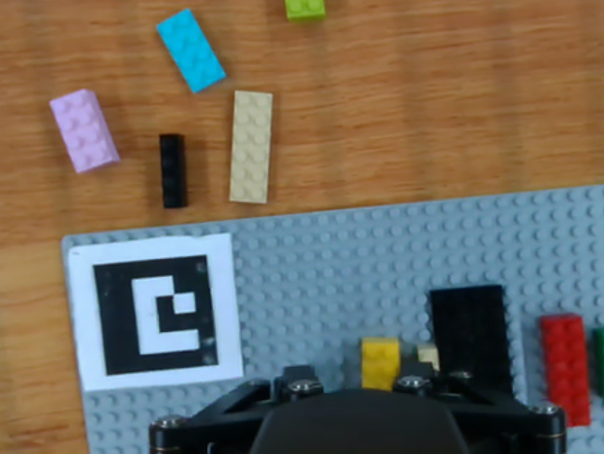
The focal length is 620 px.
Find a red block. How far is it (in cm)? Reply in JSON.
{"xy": [564, 342], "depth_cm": 27.3}
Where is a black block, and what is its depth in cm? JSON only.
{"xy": [173, 172], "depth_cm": 26.8}
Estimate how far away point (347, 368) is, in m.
0.284
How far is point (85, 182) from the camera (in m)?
0.278
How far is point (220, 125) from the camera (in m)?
0.277
